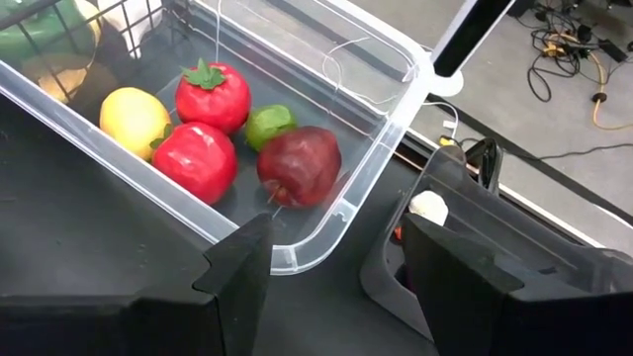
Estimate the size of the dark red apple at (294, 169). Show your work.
Physical size ≈ 7.4 cm
Edges: (261, 181), (340, 155)
Apparent size = √((340 - 261)² + (181 - 155)²) = 83 px
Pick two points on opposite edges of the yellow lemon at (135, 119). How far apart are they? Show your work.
Physical size ≈ 5.9 cm
Edges: (105, 99), (161, 137)
Apparent size = √((161 - 105)² + (137 - 99)²) = 68 px
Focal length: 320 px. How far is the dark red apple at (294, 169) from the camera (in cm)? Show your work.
Distance from the camera = focal length × physical size / apparent size = 320 × 7.4 / 83 = 28.5 cm
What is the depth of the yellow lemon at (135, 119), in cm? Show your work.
Distance from the camera = focal length × physical size / apparent size = 320 × 5.9 / 68 = 27.8 cm
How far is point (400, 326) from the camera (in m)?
0.29
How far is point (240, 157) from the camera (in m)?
0.33
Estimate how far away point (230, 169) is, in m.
0.27
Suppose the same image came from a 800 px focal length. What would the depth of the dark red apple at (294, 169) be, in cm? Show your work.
Distance from the camera = focal length × physical size / apparent size = 800 × 7.4 / 83 = 71.3 cm
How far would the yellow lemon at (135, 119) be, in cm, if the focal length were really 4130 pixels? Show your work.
Distance from the camera = focal length × physical size / apparent size = 4130 × 5.9 / 68 = 358.3 cm
